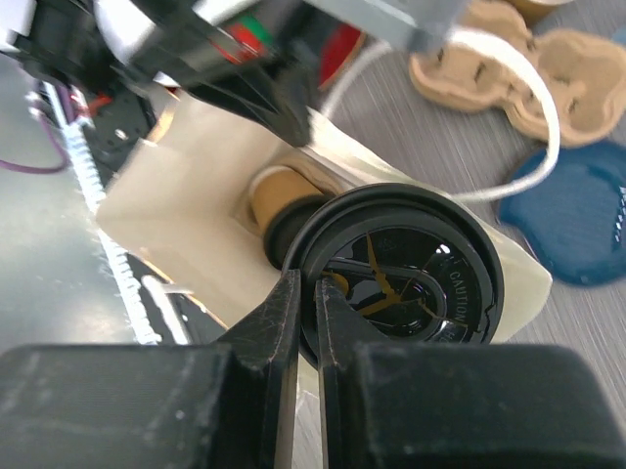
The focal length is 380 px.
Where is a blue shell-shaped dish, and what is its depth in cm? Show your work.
Location: (570, 219)
Edge pixels: (561, 149), (561, 280)
Size in pixels = 280 − 149 = 131 px
Physical size ≈ 14.3 cm
Distance from the camera = focal length × physical size / size in pixels = 380 × 14.3 / 131 = 41.5 cm
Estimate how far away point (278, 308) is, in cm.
10.1
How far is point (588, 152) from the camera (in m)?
0.41
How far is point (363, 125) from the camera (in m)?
0.46
